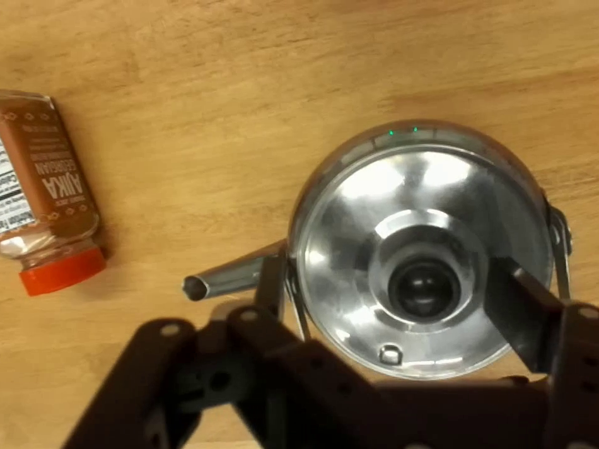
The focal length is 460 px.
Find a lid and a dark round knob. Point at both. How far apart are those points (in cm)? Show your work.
Lid: pixel (422, 210), depth ≈ 16.3 cm
Dark round knob: pixel (422, 285), depth ≈ 15.6 cm
Gap across the image ≈ 2.6 cm
Depth gap = 16.3 - 15.6 = 0.7 cm
Straight-line distance = √(gap across the image² + depth gap²) = √(2.6² + 0.7²) = 2.7 cm
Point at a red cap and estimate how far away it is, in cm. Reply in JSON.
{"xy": [52, 276], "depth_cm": 24.9}
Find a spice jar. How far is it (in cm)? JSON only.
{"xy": [2, 127], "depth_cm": 23.3}
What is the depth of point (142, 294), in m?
0.291
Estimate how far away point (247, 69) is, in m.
0.248
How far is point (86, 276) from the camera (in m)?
0.259
